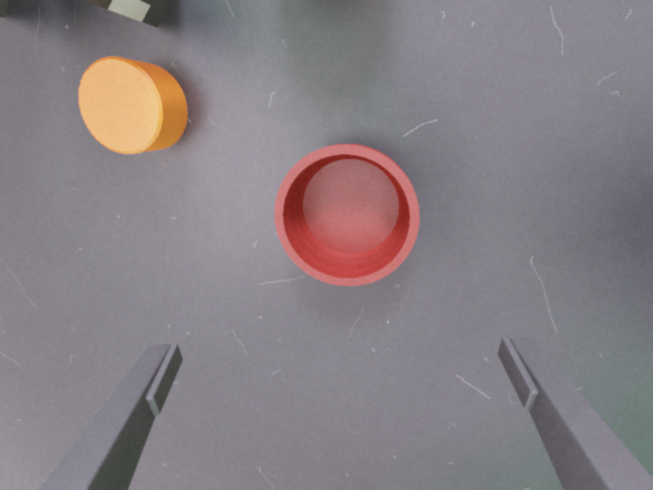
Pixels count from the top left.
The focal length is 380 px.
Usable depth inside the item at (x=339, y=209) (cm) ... 2.2
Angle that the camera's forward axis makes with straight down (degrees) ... 21
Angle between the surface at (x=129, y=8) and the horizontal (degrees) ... 90
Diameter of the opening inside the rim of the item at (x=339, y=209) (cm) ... 5.7
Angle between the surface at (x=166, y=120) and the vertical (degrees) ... 1
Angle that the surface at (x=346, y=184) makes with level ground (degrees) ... 0
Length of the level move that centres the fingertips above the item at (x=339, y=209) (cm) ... 1.8
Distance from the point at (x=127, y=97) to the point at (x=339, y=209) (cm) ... 10.9
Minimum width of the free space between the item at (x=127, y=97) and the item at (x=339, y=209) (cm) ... 6.2
